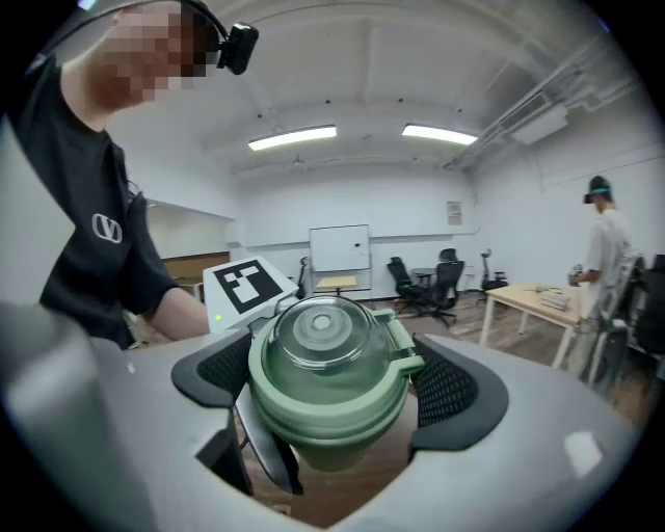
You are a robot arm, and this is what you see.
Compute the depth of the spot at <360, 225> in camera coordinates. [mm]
3172 millimetres

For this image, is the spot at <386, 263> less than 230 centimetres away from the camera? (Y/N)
N

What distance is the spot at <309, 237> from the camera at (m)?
3.437 metres

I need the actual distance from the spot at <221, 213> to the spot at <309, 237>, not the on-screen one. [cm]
192.6 centimetres

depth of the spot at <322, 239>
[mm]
3245 millimetres

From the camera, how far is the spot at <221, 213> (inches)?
108.6 inches

